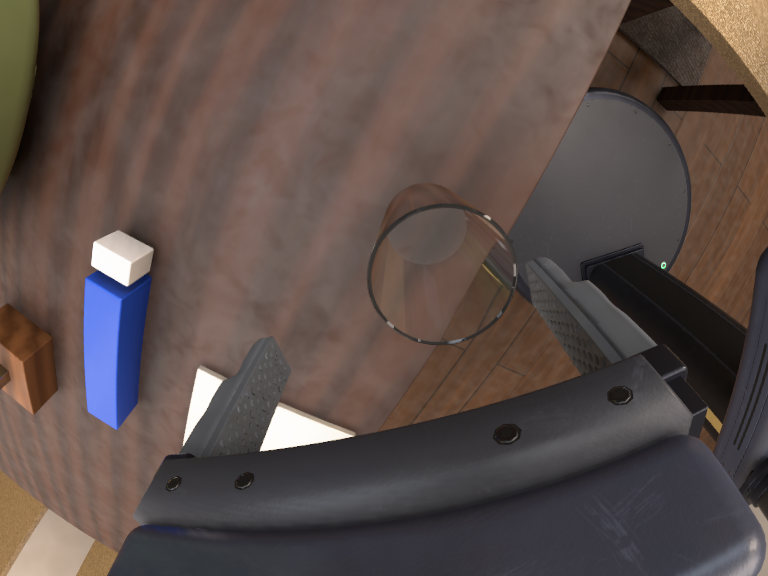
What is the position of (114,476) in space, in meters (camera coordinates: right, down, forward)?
(-0.431, 0.301, 0.440)

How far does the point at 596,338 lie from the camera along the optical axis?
8.7 centimetres

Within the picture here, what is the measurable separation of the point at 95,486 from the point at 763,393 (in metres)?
0.918

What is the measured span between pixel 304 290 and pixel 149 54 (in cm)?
24.1

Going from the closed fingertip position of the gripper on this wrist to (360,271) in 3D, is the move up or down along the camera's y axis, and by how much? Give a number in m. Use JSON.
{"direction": "up", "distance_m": 0.027}

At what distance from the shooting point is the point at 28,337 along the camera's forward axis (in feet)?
1.010

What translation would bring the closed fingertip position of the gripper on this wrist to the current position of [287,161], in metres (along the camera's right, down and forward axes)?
(-0.077, -0.106, 0.103)

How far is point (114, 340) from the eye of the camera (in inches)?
10.58

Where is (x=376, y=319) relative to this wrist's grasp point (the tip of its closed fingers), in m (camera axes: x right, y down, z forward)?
(-0.013, 0.012, 0.153)

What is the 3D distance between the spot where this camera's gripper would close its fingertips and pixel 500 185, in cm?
16.0

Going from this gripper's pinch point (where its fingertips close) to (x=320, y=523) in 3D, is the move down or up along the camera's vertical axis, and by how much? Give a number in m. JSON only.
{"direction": "down", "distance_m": 0.024}

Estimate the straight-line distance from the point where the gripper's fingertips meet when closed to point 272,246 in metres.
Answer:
0.167

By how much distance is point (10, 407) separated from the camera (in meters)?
0.408

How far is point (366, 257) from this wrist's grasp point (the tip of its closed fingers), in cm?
13.8

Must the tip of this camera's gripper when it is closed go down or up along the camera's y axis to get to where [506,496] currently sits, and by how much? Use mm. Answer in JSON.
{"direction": "down", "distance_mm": 17}

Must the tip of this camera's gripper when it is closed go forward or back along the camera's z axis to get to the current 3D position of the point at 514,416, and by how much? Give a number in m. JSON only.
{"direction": "back", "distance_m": 0.096}

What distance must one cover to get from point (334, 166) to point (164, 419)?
1.136 feet

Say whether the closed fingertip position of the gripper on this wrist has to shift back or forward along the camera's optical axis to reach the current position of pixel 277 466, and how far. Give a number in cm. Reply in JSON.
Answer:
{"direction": "back", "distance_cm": 8.9}

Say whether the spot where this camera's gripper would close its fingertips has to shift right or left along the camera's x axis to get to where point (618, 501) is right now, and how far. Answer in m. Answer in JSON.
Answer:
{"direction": "right", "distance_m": 0.023}

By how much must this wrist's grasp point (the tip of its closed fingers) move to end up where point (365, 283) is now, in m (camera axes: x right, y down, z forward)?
(-0.021, -0.017, 0.140)
